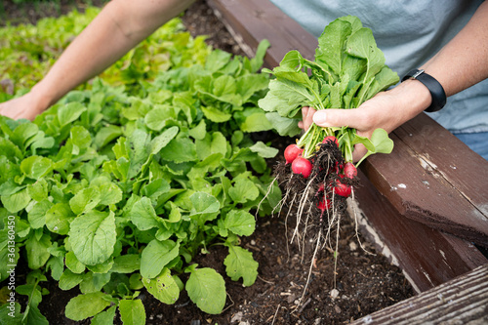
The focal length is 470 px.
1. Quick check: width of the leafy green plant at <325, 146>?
17.4 cm
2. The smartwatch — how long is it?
6.2 cm
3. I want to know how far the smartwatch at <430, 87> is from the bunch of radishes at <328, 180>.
17.8 cm
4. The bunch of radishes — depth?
60.0 cm
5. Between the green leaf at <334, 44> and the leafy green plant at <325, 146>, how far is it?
14.7 cm
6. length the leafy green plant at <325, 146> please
37.1 cm
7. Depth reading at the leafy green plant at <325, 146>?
59.0 cm
